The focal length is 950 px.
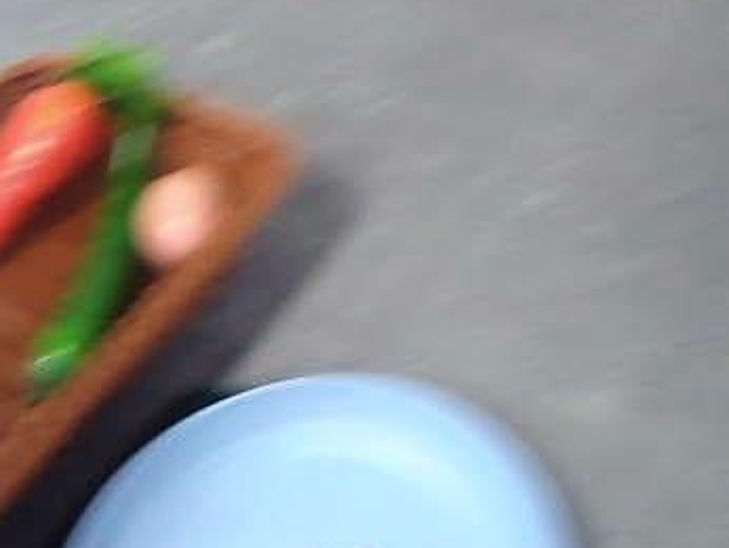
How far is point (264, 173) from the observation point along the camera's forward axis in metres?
0.480

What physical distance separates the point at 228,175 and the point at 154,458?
169mm

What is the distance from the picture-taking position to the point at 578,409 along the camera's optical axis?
0.446 m

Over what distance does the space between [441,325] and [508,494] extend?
11.9 cm

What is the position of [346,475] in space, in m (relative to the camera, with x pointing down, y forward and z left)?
(0.090, 0.420, 0.008)

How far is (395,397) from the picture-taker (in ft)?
1.374

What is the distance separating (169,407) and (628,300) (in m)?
0.238

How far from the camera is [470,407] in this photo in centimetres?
45.0

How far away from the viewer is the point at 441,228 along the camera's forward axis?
53.3 centimetres

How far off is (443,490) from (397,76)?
1.030ft

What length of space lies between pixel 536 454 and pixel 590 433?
0.028 m

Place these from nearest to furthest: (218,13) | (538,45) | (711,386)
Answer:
(711,386), (538,45), (218,13)

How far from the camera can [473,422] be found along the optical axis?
0.406 m

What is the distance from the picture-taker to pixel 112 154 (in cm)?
53.9

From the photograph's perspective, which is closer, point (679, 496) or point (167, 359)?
point (679, 496)

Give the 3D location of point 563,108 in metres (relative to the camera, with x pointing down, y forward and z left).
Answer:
(-0.100, 0.596, -0.121)

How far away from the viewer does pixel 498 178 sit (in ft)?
1.833

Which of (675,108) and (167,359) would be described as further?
(675,108)

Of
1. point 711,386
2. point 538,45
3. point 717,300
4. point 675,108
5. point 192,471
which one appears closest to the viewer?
point 192,471

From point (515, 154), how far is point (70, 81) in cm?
25.5

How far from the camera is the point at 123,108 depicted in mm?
520

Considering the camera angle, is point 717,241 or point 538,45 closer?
point 717,241

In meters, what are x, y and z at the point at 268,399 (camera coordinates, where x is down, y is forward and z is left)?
(0.056, 0.422, 0.043)
